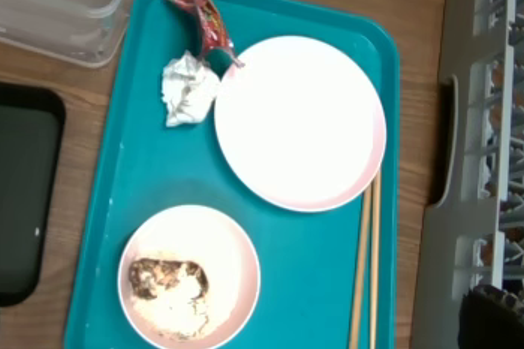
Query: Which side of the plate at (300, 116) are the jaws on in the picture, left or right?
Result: left
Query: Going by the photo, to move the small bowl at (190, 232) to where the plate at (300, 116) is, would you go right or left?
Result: right
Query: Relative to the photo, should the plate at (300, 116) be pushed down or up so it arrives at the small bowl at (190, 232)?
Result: down
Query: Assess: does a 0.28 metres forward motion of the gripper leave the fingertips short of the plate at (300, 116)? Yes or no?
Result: yes
